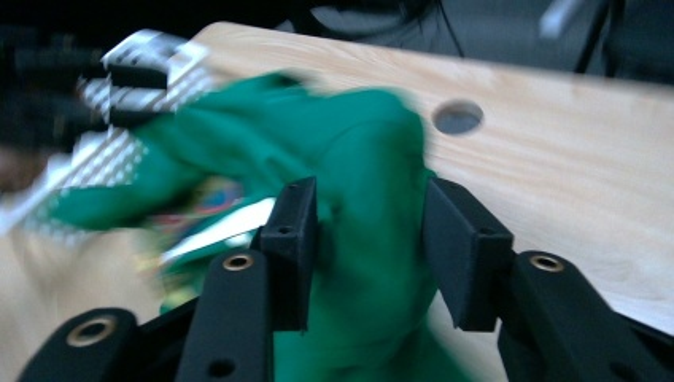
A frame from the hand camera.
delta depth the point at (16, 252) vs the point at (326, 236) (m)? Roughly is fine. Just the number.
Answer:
0.33
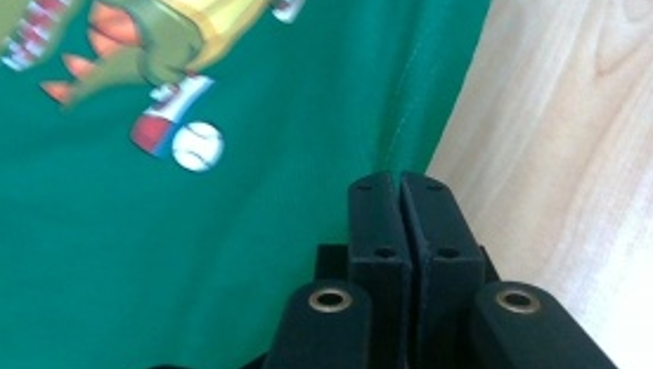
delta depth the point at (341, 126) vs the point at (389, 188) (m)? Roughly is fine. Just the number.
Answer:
0.07
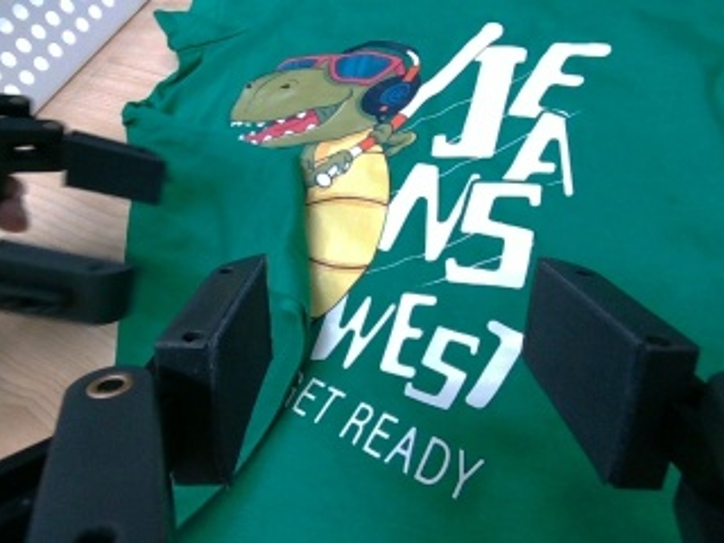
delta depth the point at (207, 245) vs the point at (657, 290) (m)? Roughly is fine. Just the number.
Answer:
0.07
